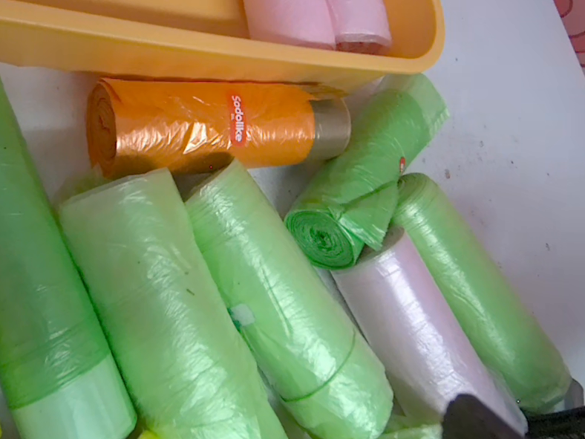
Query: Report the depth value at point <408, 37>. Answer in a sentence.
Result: Measured from the camera, point <408, 37> is 33.1 centimetres away.
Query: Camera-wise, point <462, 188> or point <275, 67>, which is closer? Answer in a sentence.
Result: Of point <462, 188> and point <275, 67>, nearest the camera position is point <275, 67>.
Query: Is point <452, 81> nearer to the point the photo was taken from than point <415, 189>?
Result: no
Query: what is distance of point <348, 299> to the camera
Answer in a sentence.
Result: From the viewpoint of this photo, point <348, 299> is 30.7 centimetres away.
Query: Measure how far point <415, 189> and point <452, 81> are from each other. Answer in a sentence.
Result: The distance of point <415, 189> from point <452, 81> is about 17.2 centimetres.
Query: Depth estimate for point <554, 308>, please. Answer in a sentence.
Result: Relative to the camera, point <554, 308> sits at a depth of 46.7 centimetres.
